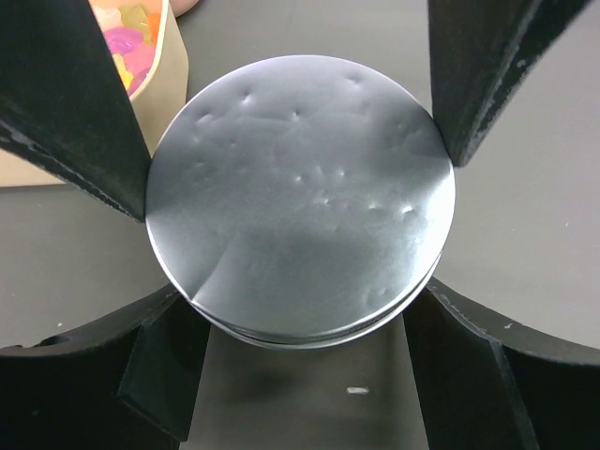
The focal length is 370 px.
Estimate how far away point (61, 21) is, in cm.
7.5
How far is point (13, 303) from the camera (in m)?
0.15
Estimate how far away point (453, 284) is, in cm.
15.2
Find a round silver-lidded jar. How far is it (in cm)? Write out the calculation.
Location: (301, 194)
Edge pixels: (165, 269), (438, 133)
Apparent size = sqrt((438 - 165)^2 + (269 - 133)^2) = 305 px
True size: about 7.8 cm
Distance = focal length * true size / apparent size = 370 * 7.8 / 305 = 9.5 cm
